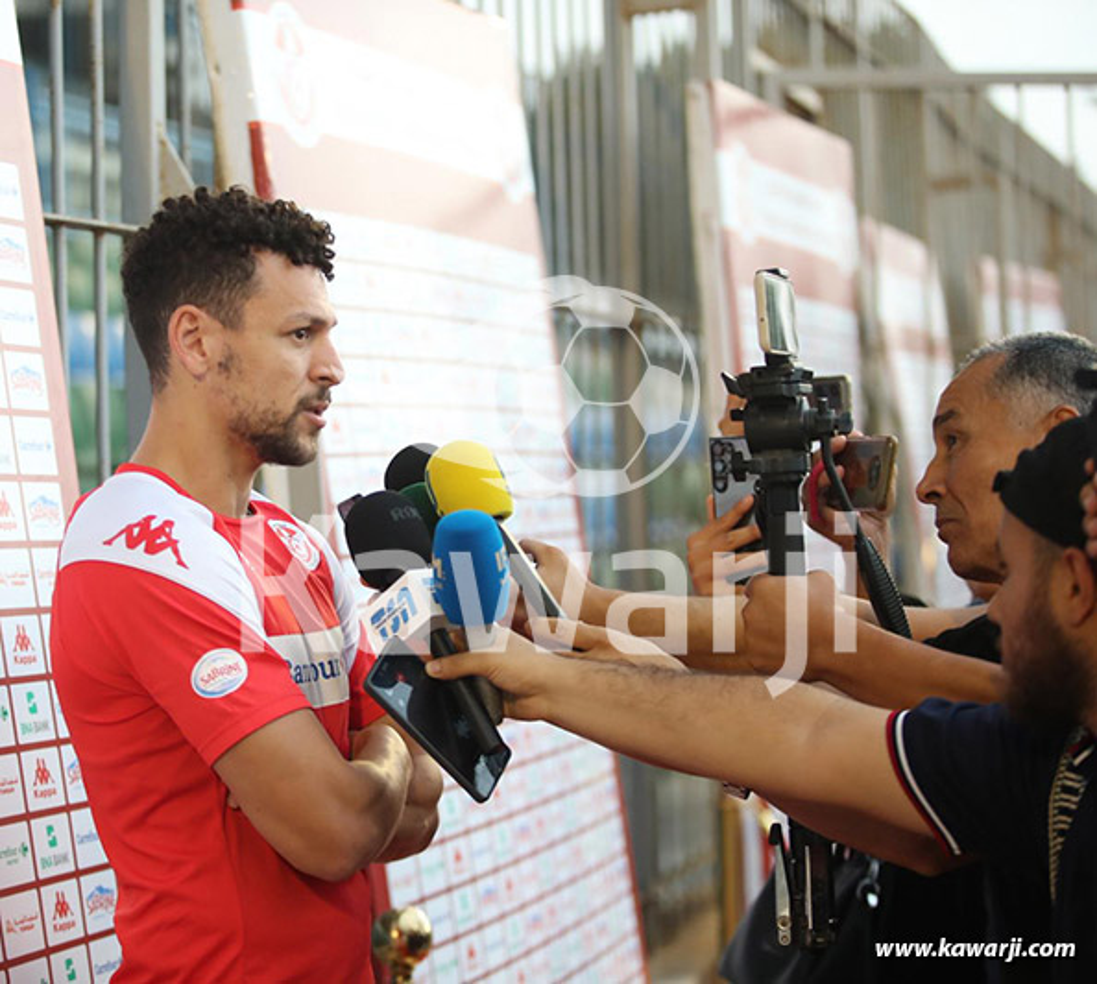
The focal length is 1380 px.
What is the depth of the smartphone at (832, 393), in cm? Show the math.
Edges: (813, 393), (851, 393)
Real size parallel to the image plane: about 6.5 cm
Apparent size = 851 - 813 = 38 px
Depth = focal length * real size / apparent size = 1380 * 6.5 / 38 = 236.1 cm
